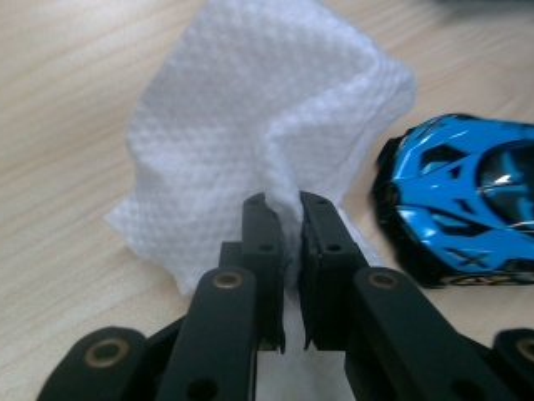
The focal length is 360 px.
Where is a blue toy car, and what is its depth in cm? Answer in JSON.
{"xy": [489, 184], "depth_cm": 13.6}
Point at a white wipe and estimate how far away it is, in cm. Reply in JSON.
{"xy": [276, 92], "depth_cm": 9.8}
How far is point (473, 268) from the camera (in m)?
0.125
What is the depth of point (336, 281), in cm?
7.4
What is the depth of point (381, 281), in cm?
6.9
